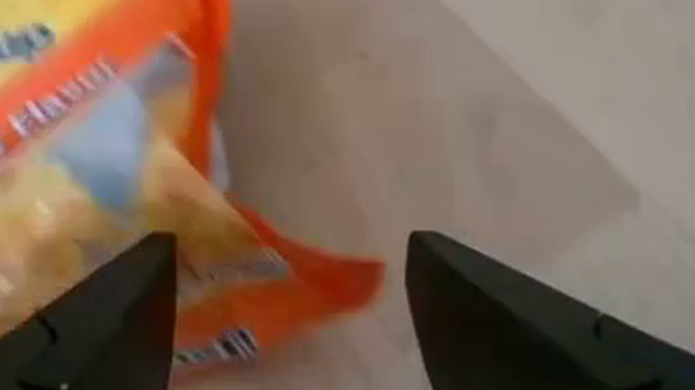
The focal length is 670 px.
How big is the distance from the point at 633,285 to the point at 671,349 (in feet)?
0.138

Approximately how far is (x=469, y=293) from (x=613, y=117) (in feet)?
0.184

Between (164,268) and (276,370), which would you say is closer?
(164,268)

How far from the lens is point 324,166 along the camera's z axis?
143 millimetres

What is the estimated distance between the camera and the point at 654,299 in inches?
4.45

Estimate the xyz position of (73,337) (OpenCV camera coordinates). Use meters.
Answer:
(-0.028, 0.015, 0.066)

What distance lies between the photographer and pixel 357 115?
146 millimetres

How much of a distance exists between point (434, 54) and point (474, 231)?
0.041 m

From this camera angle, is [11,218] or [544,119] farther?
[544,119]

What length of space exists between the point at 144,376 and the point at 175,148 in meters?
0.042

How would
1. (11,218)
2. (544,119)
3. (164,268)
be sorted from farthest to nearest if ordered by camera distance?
1. (544,119)
2. (11,218)
3. (164,268)

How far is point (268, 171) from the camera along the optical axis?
147 mm

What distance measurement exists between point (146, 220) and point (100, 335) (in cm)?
4.3

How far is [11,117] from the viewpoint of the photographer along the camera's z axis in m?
0.120

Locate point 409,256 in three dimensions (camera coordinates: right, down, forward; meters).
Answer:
(0.009, 0.009, 0.110)

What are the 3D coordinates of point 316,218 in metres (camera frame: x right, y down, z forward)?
(-0.007, 0.005, 0.138)

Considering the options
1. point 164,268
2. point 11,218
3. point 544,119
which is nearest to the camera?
point 164,268

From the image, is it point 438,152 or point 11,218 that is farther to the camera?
point 438,152

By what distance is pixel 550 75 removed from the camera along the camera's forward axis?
0.442ft

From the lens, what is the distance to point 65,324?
6.9cm

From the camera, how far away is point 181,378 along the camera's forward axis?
0.132 meters

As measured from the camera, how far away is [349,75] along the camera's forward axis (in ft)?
0.495
